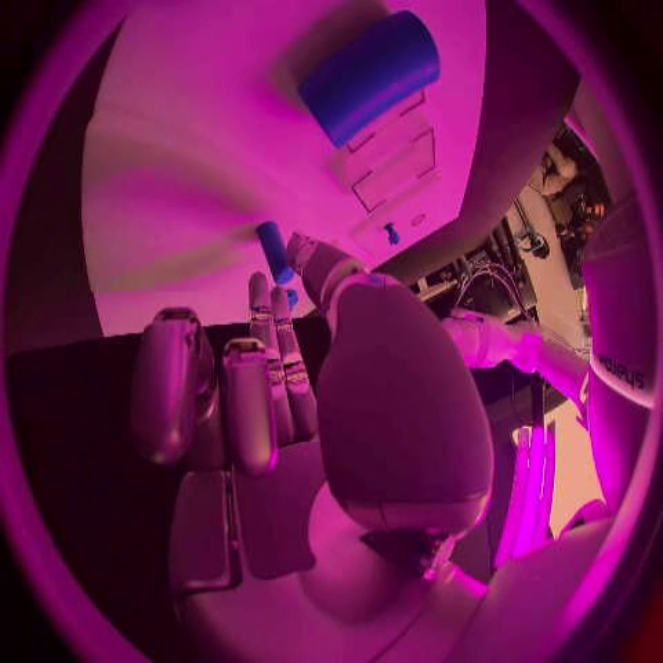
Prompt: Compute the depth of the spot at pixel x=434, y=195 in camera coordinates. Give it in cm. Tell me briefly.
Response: The spot at pixel x=434, y=195 lies at roughly 18.5 cm from the camera.

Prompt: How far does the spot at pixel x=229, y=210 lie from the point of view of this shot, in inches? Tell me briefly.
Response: The distance from the camera to the spot at pixel x=229, y=210 is 4.2 in.

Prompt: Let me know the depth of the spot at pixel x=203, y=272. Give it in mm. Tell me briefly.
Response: Measured from the camera, the spot at pixel x=203, y=272 is 145 mm away.

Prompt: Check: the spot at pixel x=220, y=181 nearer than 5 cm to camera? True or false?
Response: false

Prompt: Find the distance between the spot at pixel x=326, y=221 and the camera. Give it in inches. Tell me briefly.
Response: The depth of the spot at pixel x=326, y=221 is 6.6 in.

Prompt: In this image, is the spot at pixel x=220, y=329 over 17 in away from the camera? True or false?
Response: false

